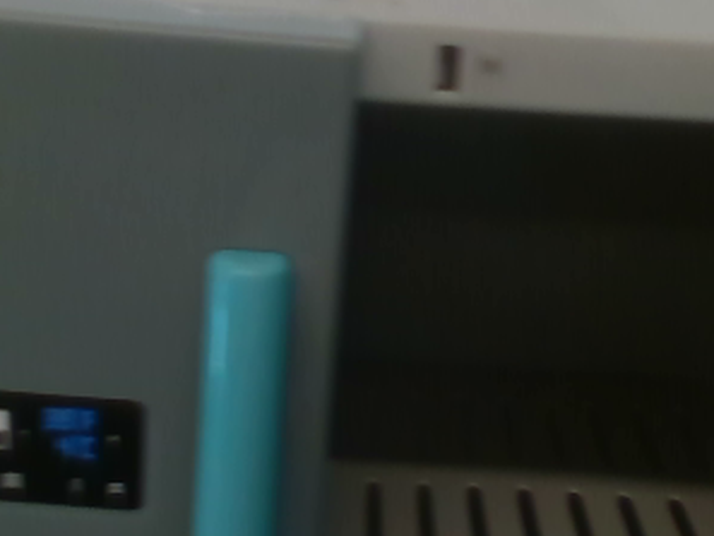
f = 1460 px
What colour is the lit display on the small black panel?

Blue.

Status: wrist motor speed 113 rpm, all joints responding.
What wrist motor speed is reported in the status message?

113 rpm.

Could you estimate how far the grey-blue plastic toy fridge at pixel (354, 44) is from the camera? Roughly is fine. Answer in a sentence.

Relative to the camera, the grey-blue plastic toy fridge at pixel (354, 44) sits at a depth of 12 in.

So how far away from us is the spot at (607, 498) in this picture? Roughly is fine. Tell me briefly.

The spot at (607, 498) sits 19 in from the camera.

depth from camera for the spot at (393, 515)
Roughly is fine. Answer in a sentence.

Seen from the camera, the spot at (393, 515) lies at a depth of 18 in.

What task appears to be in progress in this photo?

No definite task can be identified, although the camera is positioned in front of an appliance-like object with a handle.

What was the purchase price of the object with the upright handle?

The photo cannot show its price.

